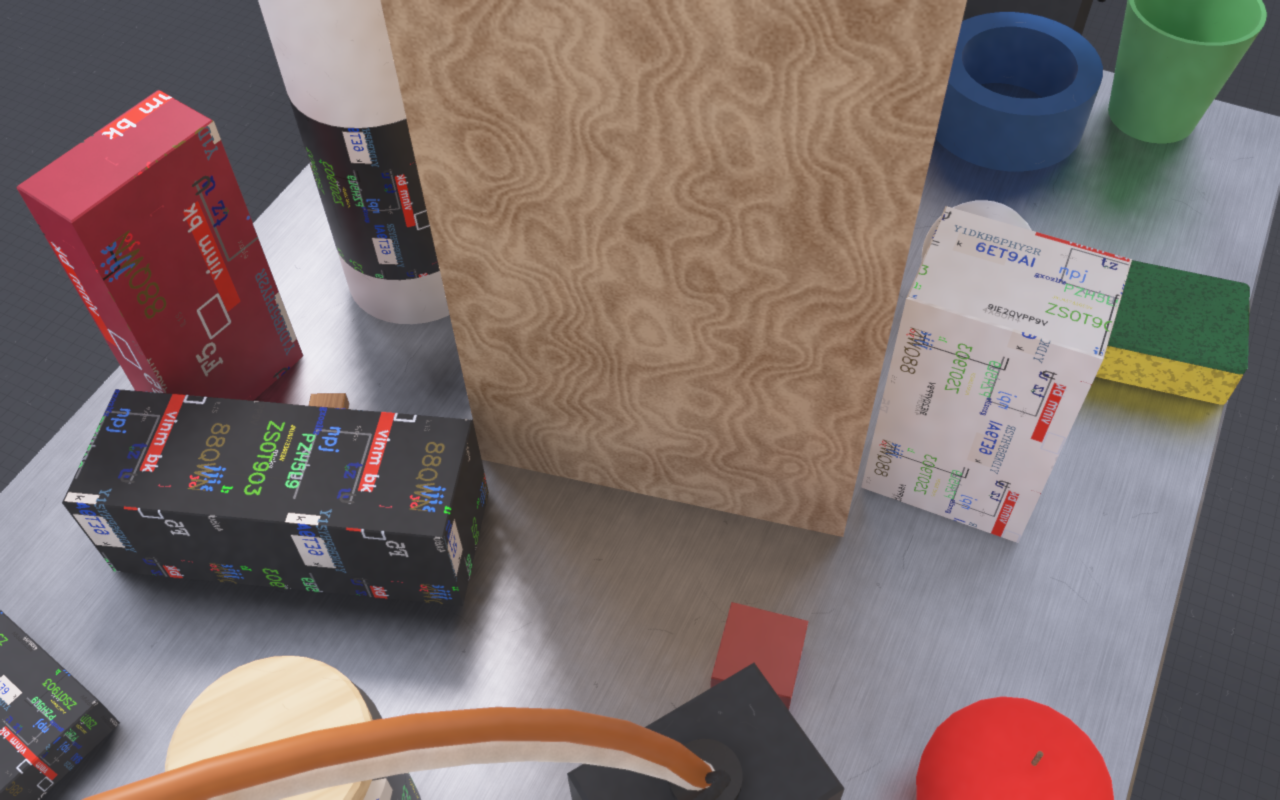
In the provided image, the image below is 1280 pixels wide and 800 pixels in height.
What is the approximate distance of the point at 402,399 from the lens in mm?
708

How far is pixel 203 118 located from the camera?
1.914ft

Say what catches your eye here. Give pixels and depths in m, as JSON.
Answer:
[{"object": "box", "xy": [283, 495], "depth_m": 0.587}]

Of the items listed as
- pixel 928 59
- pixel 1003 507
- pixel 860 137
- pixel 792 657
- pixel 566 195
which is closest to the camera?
pixel 928 59

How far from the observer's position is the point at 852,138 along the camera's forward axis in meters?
0.43

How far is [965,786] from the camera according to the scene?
49.9 cm

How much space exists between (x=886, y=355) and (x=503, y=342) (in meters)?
0.25

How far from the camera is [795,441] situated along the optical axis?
1.937 ft

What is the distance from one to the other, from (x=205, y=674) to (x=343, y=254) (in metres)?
0.25

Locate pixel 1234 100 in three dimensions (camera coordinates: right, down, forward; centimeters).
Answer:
(87.4, -44.0, 177.9)

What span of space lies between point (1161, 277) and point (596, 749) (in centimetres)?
46.7

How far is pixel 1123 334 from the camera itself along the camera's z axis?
683 mm

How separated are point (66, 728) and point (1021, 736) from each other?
429 millimetres

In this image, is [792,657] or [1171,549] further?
[1171,549]

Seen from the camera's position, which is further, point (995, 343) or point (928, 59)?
point (995, 343)

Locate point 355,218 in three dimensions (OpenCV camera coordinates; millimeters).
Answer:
(-159, -101, 674)

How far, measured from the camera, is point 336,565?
0.61 metres

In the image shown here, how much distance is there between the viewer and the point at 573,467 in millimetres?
663
